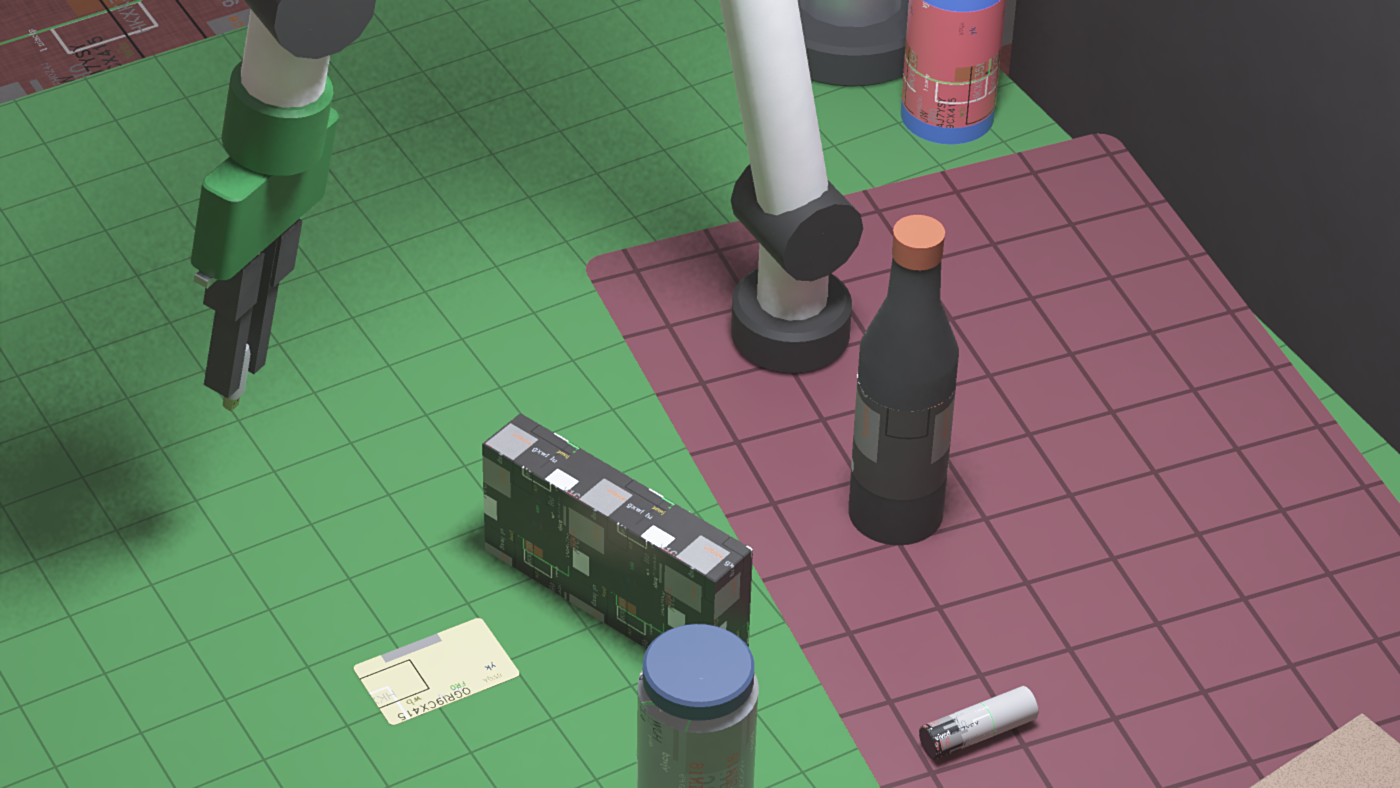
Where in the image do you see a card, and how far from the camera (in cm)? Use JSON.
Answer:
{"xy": [436, 671], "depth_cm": 208.2}

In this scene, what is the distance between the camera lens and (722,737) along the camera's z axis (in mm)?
1892

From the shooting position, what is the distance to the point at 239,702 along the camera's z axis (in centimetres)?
206.2

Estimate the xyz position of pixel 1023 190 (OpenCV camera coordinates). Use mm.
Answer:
(226, -142, 2425)

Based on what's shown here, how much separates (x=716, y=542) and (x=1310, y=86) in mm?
821

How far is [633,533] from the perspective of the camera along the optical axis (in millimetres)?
2042

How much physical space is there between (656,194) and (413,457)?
0.31 m

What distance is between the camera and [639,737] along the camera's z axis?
6.311ft

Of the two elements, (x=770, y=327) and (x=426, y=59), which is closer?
(x=770, y=327)

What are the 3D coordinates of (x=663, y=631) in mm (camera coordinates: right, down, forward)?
(-22, 142, 2077)

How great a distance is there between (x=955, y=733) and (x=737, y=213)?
0.40 metres

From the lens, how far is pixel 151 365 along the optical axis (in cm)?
227.5

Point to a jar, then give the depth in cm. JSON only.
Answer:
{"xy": [697, 711], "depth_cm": 187.8}

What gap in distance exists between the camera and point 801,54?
212.0cm

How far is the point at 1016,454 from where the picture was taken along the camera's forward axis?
7.318 feet

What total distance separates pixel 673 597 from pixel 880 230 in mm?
435

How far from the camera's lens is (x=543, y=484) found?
207.5 centimetres

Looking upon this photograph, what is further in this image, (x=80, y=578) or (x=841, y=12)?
(x=841, y=12)

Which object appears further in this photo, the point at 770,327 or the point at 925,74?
the point at 925,74
